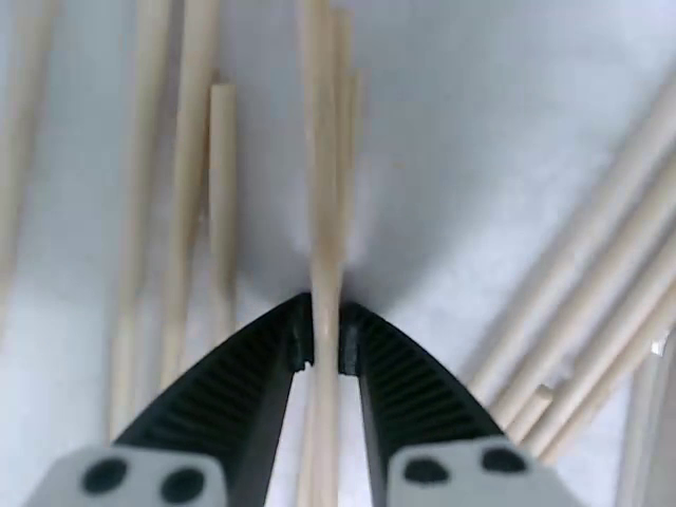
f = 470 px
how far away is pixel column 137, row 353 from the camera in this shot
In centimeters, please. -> 13.9 centimetres
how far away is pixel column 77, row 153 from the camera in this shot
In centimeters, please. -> 11.0 centimetres
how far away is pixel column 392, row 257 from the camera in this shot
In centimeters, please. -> 12.3 centimetres
